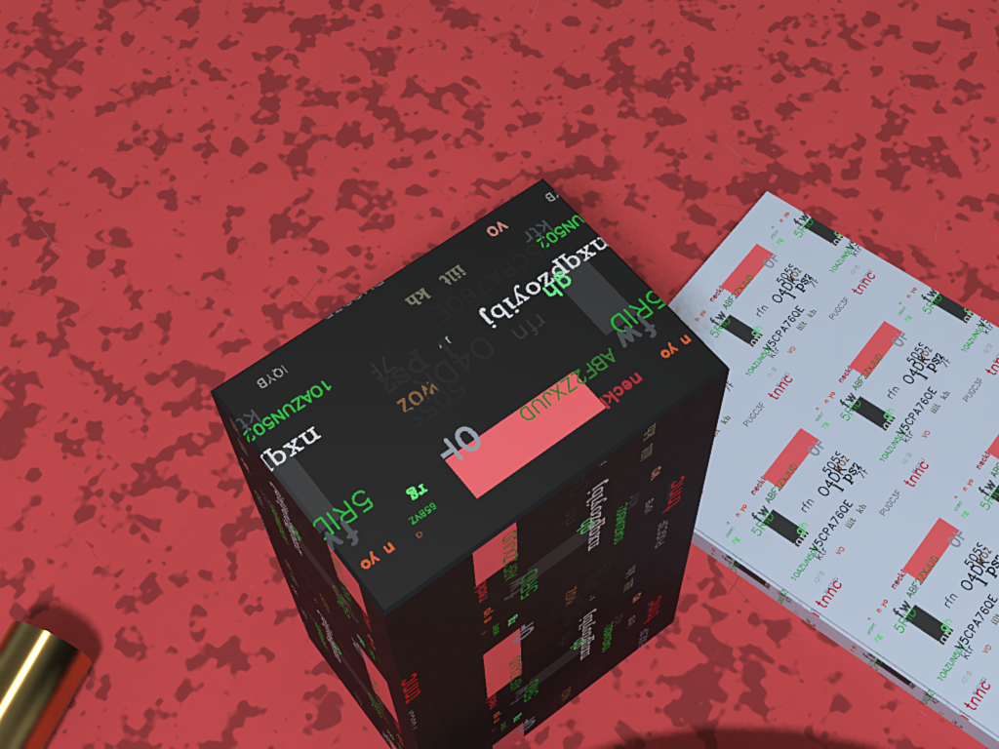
Comparing the box at 483,474 and point 972,201, the smaller distance from the camera belongs to the box at 483,474.
Straight-line distance, point 20,643 to the box at 483,474: 0.19 m.
Measured from the camera, point 681,362 is 0.33 m away.
A straight line from point 739,496 to point 754,577 would be 0.03 m long.
The estimated distance from point 681,362 to point 790,451 is 0.17 m.
